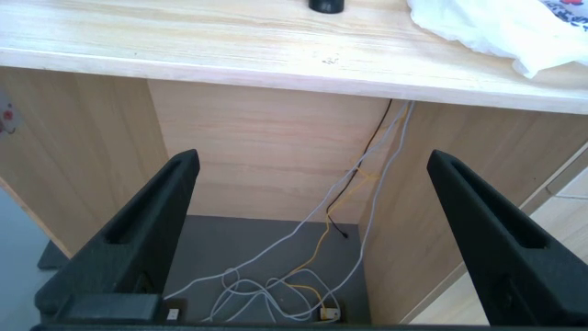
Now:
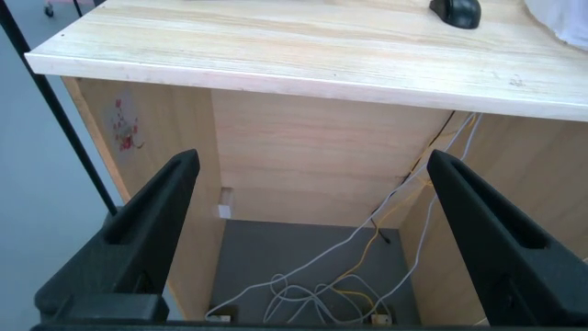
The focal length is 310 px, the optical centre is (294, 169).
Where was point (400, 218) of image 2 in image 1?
[356, 213]
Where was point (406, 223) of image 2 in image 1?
[362, 218]
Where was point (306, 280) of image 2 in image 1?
[258, 274]
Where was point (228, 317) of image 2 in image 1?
[176, 311]
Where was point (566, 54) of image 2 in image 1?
[409, 37]
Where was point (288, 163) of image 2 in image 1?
[235, 156]
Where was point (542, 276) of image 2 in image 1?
on the gripper
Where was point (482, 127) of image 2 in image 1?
[412, 118]
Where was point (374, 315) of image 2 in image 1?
[322, 309]
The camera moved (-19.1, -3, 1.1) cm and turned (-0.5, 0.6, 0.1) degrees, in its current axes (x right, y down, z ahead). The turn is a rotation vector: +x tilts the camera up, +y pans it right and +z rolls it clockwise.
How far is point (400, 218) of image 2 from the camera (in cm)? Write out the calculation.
Match in image 1: (356, 213)
Lens distortion: small
Corrected for the turn = (356, 213) rotated by (0.5, -0.6, -0.1) degrees = (353, 210)
Shift in x = 353 - 400 = -47 px
Pixels from centre = 353 - 294 = 59 px
Depth = (focal length * move right - pixels from centre * move ahead) / shift = (310 * (-19.1) - 59 * 1.1) / (-47) = (-5921 - 64.9) / (-47) = -5985.9 / (-47) = 127.4 cm
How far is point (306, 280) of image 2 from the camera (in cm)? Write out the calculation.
Match in image 1: (258, 274)
Lens distortion: small
Corrected for the turn = (258, 274) rotated by (0.5, -0.6, -0.1) degrees = (255, 271)
Shift in x = 255 - 306 = -51 px
Pixels from centre = 255 - 294 = -39 px
Depth = (focal length * move right - pixels from centre * move ahead) / shift = (310 * (-19.1) - (-39) * 1.1) / (-51) = (-5921 - (-42.9)) / (-51) = -5878.1 / (-51) = 115.3 cm
